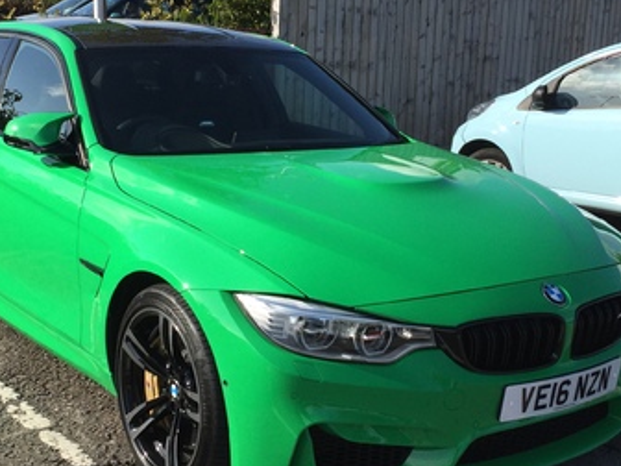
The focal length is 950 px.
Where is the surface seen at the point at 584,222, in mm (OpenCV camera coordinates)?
(1036, -39, 3609)

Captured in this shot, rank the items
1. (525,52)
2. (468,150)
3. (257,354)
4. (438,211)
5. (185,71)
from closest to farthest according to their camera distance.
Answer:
1. (257,354)
2. (438,211)
3. (185,71)
4. (468,150)
5. (525,52)

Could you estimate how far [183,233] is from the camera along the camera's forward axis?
3099 millimetres

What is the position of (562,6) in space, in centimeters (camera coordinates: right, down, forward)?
(324, -291, 1220)

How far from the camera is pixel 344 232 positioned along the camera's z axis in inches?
120

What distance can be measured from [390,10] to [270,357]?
833 cm

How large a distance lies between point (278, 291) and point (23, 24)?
2492 millimetres

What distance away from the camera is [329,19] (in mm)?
9929

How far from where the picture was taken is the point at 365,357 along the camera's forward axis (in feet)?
9.09

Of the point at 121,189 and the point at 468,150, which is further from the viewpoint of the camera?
the point at 468,150

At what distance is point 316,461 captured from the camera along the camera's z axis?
2.83 meters

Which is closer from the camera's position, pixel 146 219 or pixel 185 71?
pixel 146 219

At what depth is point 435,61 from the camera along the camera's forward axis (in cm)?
1110

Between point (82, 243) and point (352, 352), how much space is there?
1.25 m

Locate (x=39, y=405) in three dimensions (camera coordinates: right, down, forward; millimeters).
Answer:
(-1127, 718, 3955)

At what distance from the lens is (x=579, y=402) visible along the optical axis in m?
3.09

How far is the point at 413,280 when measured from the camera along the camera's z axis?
290cm

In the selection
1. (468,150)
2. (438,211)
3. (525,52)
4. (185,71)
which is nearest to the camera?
(438,211)

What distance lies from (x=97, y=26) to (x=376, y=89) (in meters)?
6.34

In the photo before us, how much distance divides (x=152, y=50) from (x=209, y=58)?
0.86 ft

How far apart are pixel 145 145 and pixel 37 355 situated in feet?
4.43

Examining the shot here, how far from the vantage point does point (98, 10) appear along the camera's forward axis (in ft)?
25.4

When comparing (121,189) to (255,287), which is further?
(121,189)
